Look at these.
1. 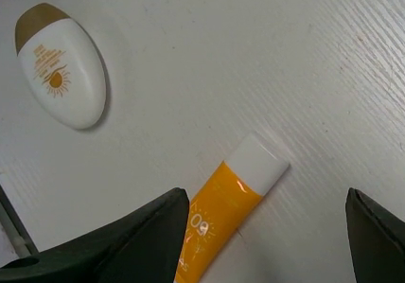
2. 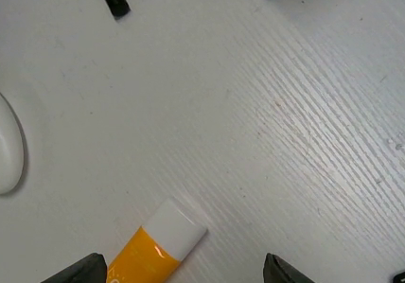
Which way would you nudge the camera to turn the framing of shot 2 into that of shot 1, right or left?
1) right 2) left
2) left
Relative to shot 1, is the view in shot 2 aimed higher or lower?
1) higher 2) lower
1) higher
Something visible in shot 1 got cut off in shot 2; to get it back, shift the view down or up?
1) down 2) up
1) down
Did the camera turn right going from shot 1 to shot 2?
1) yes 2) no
1) yes
